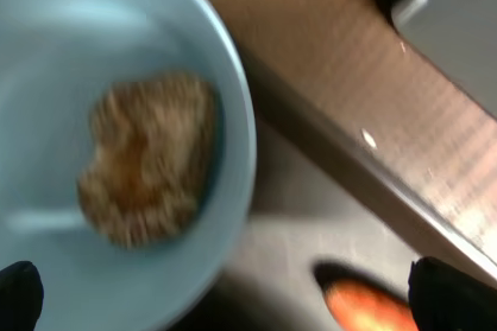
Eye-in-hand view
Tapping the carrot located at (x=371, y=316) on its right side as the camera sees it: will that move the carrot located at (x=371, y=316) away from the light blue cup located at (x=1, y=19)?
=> no
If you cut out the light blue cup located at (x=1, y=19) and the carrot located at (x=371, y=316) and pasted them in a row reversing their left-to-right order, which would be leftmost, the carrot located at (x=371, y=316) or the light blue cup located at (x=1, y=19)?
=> the carrot
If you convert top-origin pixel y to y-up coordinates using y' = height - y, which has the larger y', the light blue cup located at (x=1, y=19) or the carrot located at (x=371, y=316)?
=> the light blue cup
